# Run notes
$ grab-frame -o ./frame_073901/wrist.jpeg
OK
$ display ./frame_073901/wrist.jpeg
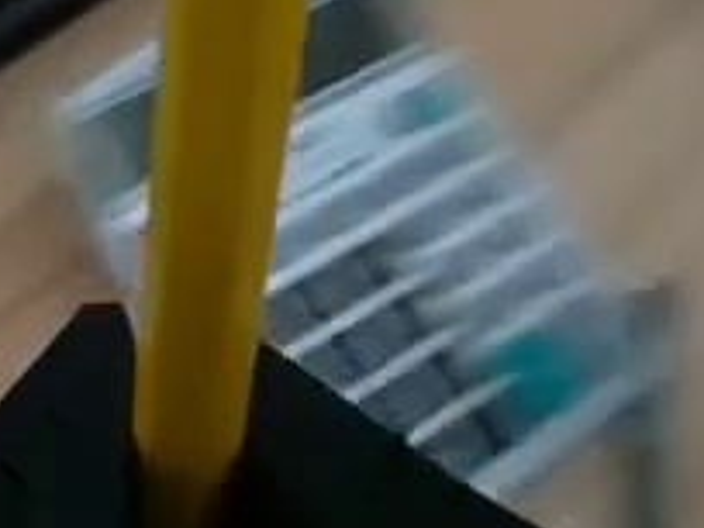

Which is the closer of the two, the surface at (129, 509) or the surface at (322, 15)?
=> the surface at (129, 509)
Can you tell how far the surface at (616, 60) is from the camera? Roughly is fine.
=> 40 centimeters
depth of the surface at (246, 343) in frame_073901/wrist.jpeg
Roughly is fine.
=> 7 centimeters
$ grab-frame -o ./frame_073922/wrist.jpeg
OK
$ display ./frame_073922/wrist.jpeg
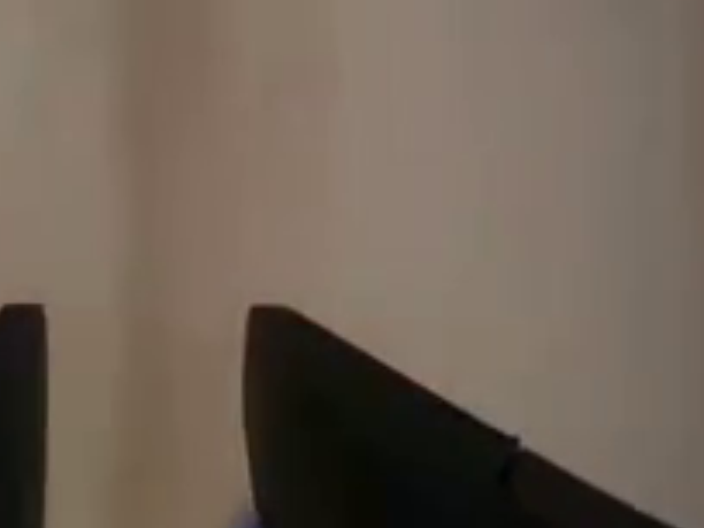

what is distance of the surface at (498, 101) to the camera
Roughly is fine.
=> 26 centimeters
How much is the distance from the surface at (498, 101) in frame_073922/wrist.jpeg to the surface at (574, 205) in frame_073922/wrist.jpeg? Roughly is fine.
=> 3 centimeters
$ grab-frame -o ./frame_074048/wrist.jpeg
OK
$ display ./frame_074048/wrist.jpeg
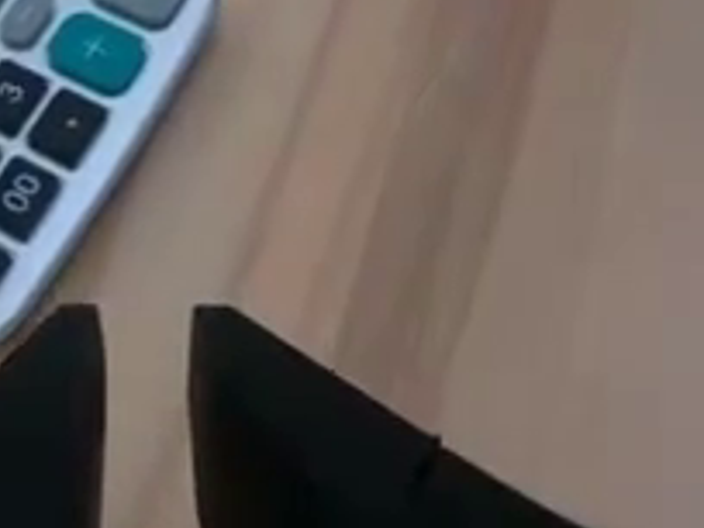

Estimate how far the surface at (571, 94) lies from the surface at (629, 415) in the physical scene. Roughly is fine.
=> 8 centimeters
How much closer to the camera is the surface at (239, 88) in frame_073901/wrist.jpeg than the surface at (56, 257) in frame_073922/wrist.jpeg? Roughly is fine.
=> 17 centimeters
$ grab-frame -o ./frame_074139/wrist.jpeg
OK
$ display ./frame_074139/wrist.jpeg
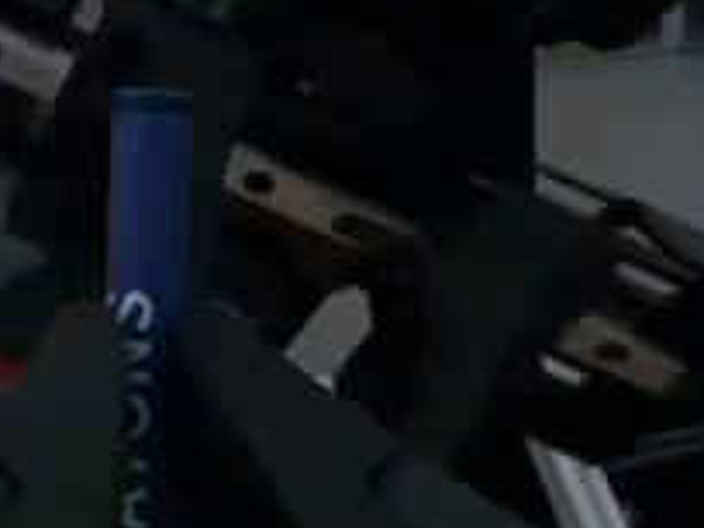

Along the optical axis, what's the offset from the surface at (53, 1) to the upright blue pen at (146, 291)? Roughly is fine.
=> -12 centimeters
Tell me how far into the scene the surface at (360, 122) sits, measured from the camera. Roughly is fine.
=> 23 centimeters
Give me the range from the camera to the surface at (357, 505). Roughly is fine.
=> 7 centimeters
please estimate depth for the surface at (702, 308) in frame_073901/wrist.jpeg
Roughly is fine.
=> 37 centimeters
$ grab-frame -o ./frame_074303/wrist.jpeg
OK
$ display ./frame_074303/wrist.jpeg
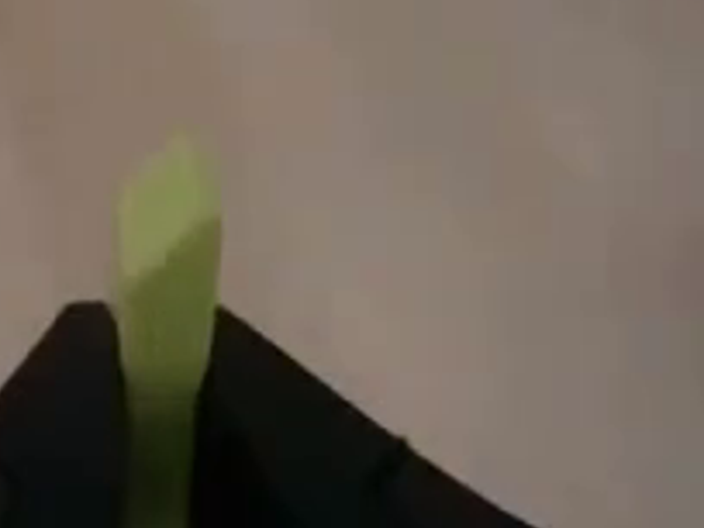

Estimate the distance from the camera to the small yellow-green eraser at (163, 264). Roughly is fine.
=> 10 centimeters
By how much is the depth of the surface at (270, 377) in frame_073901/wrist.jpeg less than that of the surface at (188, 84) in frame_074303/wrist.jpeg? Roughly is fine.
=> 12 centimeters
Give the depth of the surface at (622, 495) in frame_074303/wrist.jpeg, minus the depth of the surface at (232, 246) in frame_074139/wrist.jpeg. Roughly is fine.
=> -6 centimeters
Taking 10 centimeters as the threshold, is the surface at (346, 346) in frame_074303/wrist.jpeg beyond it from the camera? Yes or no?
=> yes
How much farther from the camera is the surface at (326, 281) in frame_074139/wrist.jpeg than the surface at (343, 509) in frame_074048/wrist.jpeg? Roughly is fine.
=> 18 centimeters
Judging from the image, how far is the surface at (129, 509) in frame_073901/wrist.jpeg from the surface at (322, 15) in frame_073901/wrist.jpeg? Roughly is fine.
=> 27 centimeters
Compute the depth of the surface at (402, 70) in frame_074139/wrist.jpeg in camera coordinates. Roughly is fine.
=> 23 centimeters
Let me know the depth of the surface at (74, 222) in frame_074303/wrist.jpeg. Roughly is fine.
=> 20 centimeters
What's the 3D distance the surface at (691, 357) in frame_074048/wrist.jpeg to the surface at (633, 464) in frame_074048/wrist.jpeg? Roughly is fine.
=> 3 centimeters
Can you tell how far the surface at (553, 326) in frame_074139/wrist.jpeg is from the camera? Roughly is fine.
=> 23 centimeters
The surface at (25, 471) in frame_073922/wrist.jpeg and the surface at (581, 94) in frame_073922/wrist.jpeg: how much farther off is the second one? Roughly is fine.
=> 19 centimeters
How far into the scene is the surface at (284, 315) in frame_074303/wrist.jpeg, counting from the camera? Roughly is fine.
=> 20 centimeters
